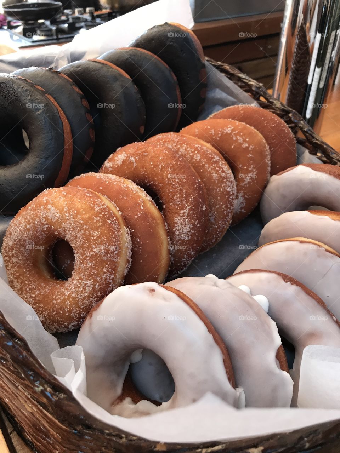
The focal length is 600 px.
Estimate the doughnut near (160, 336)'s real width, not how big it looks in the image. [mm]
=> 90 mm
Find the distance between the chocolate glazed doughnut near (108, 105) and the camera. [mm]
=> 497 mm
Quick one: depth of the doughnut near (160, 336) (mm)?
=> 344 mm
